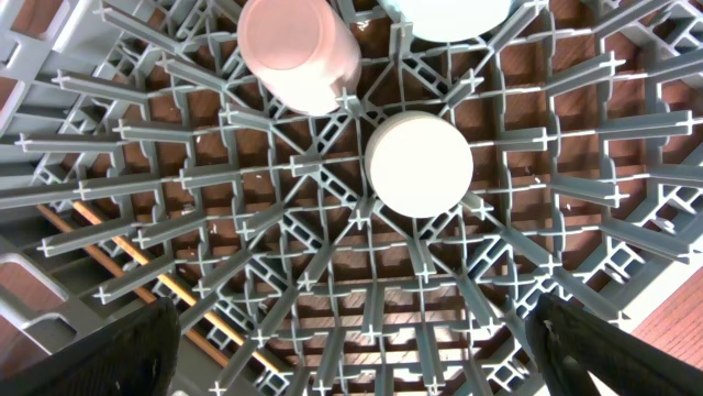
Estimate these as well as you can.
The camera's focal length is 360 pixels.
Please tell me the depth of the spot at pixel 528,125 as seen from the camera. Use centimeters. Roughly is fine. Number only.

29

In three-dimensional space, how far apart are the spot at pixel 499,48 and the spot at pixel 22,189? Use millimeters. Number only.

383

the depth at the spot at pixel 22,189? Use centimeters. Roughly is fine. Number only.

28

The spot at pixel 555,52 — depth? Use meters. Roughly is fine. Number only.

0.28

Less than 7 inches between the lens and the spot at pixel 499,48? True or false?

False.

